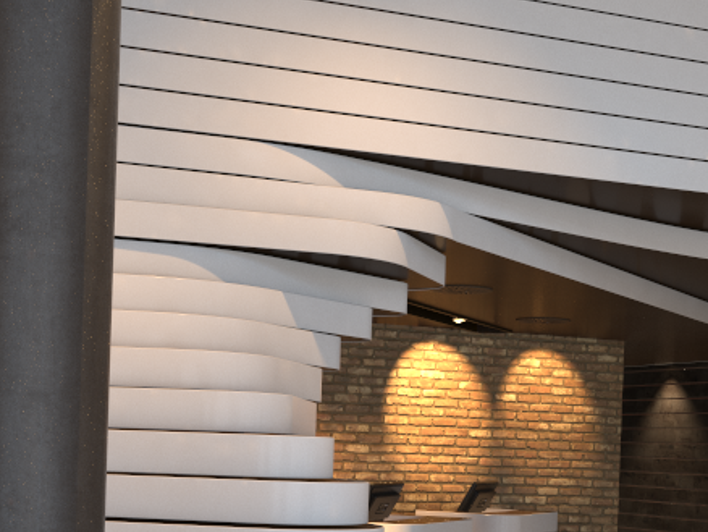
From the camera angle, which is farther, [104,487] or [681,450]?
[681,450]

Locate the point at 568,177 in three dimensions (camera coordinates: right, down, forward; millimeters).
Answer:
(1144, -463, 7861)

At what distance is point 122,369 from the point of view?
6.08 metres

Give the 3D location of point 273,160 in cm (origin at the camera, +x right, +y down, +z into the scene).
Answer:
(-40, -51, 713)

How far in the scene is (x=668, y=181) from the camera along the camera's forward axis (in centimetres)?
807

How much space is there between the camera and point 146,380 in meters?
6.08

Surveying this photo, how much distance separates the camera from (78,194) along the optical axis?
9.99 ft

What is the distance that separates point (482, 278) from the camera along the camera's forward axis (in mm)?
9408

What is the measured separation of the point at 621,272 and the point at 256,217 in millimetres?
3902

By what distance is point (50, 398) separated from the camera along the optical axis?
9.71 feet

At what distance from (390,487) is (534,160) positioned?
10.6 feet

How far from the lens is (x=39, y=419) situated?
294 cm

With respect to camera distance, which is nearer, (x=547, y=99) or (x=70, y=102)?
(x=70, y=102)

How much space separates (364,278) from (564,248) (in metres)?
1.93

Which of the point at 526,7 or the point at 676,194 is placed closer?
the point at 526,7

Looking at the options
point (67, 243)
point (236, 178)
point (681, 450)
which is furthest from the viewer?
point (681, 450)

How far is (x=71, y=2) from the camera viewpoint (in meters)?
3.08

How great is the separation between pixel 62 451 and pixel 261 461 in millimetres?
2702

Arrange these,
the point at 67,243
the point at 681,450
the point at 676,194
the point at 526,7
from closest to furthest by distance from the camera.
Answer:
1. the point at 67,243
2. the point at 526,7
3. the point at 676,194
4. the point at 681,450

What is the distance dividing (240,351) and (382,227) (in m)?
1.11

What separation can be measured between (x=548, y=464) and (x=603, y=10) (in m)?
6.32

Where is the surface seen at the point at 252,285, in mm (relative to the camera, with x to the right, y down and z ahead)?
(-497, 98, 7044)

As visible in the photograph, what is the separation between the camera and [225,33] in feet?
23.2
